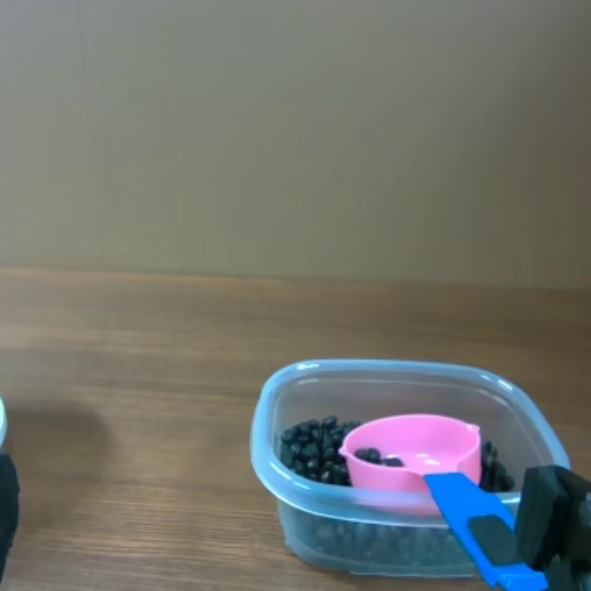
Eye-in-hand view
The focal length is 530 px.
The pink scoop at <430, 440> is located 25.0 cm from the end effector's fingertips.
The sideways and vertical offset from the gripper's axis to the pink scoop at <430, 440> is 9.2 cm right and 14.2 cm down.
